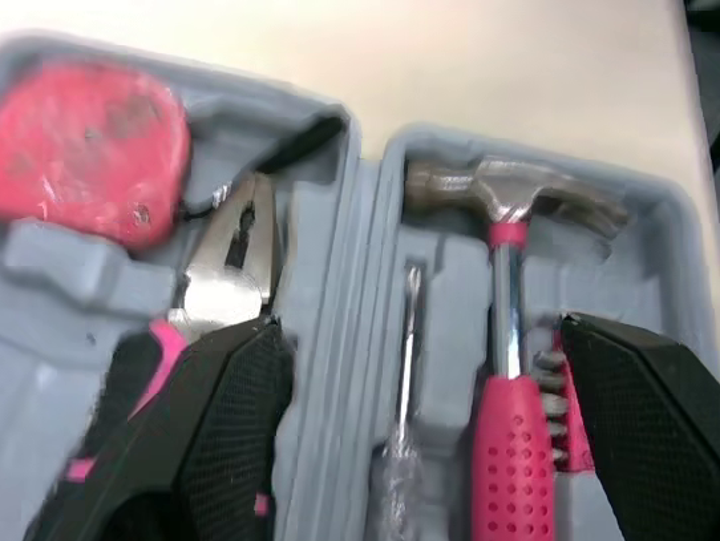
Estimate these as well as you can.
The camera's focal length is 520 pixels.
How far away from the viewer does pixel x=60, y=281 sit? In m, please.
0.153 meters
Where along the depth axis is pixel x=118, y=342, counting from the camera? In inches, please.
5.9 inches
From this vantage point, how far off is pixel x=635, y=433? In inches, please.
2.8 inches
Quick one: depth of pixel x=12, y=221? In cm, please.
15.7 centimeters
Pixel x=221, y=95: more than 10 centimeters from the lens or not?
yes
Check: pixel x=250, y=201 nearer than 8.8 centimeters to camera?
no
